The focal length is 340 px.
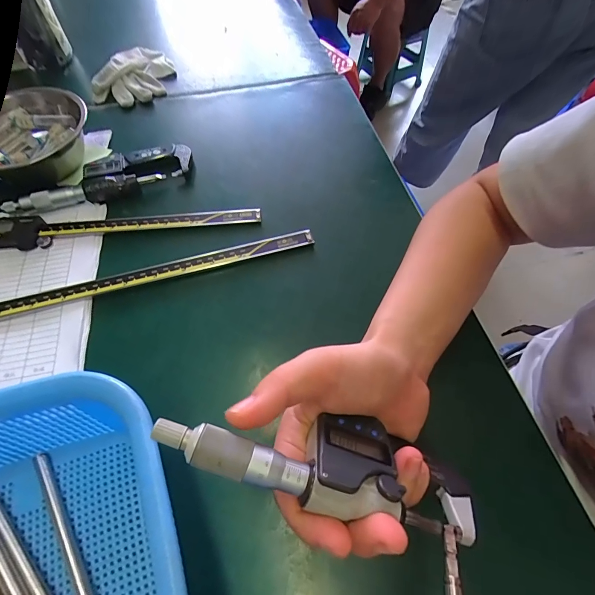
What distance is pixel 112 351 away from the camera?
274 millimetres

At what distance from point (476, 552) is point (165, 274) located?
0.349 meters

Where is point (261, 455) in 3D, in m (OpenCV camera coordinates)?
(-0.016, 0.071, 0.153)

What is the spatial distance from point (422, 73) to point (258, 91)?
1.504 m

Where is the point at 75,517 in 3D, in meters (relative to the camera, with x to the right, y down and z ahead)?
(-0.139, 0.137, 0.212)

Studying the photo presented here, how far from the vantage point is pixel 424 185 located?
4.110 feet

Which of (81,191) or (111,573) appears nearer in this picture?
(111,573)

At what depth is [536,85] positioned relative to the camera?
0.720m

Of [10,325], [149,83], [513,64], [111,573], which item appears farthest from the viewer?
[513,64]

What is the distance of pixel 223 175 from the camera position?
1.220 feet

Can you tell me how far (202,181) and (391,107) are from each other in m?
1.556

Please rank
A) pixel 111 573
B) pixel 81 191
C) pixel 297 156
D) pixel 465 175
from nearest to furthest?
pixel 111 573 → pixel 81 191 → pixel 297 156 → pixel 465 175

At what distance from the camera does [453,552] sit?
153 millimetres

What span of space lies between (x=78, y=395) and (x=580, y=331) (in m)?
0.329

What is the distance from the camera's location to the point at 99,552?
205 mm

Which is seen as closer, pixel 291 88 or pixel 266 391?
pixel 266 391

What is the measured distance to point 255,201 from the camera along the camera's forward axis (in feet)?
1.163

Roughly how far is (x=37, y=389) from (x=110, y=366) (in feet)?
0.281

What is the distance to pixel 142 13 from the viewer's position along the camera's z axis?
5.026 feet

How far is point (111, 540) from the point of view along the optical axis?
20.8 centimetres

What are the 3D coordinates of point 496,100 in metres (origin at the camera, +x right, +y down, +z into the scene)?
(0.462, -0.457, 0.789)

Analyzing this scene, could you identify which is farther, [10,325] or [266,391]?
[10,325]

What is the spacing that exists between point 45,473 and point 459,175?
1.347m
